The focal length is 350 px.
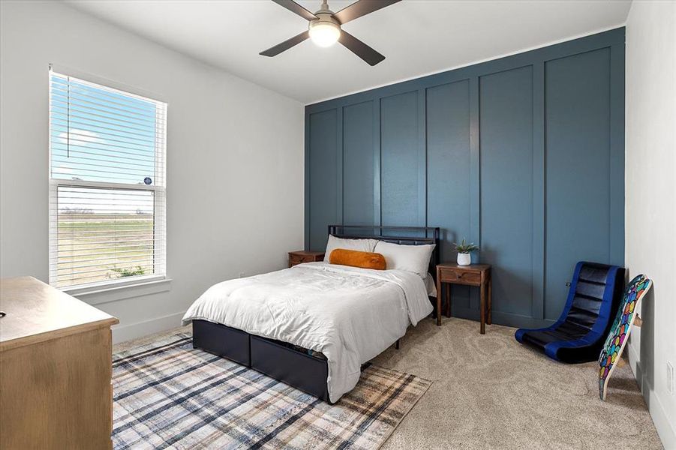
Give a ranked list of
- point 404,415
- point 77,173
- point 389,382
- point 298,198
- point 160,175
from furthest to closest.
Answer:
point 298,198 → point 160,175 → point 77,173 → point 389,382 → point 404,415

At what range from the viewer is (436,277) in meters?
3.89

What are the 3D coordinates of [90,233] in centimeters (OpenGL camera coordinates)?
(-216, -8, -303)

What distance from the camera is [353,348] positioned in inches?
90.4

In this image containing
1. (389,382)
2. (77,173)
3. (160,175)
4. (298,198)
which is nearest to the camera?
(389,382)

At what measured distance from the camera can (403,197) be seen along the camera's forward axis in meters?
4.43

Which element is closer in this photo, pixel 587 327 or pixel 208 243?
pixel 587 327

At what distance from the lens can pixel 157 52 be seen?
11.3 ft

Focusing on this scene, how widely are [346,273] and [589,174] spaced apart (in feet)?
8.28

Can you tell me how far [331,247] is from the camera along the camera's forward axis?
4.51 m

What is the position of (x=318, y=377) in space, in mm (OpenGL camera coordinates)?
(-126, -986, -2246)

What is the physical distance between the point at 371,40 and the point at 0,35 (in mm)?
2924

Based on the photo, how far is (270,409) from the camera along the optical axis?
2160 millimetres

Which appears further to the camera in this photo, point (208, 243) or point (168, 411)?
point (208, 243)

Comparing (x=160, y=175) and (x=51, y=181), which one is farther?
(x=160, y=175)

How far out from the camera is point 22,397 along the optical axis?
38.5 inches

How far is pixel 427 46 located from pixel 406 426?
3362mm

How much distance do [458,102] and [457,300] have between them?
229 cm

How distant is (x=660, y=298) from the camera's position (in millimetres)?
1998

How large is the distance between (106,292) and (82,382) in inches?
92.8

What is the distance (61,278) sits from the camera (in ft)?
9.37

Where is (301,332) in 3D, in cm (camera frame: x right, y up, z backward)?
(-24, -72, -233)

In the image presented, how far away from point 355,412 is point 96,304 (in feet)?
8.02
